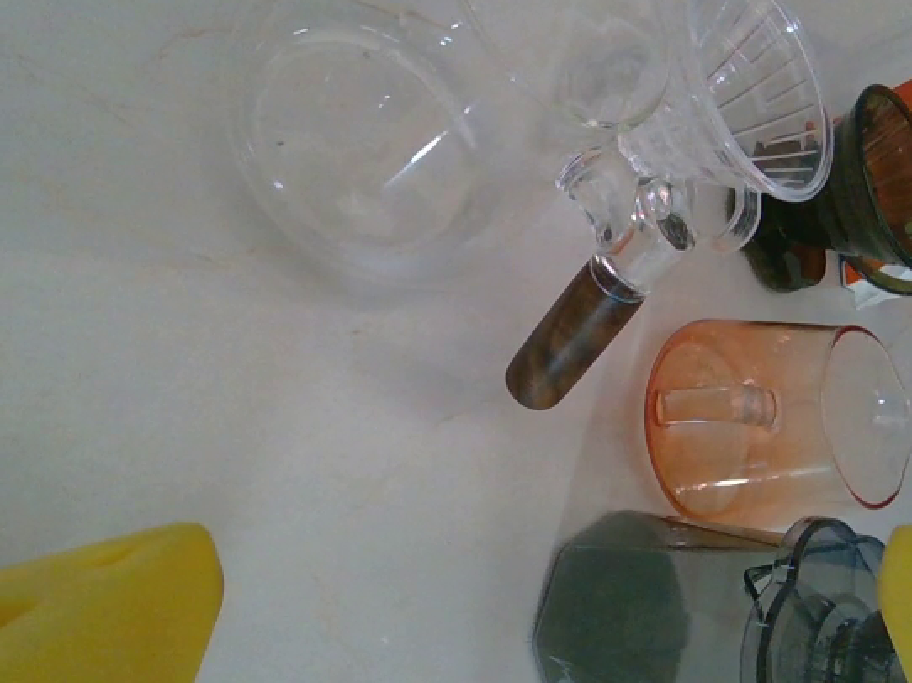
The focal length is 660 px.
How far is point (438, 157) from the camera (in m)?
0.260
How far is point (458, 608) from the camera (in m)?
0.230
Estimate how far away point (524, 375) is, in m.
0.217
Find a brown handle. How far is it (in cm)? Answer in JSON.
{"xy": [596, 305], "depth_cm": 18.9}
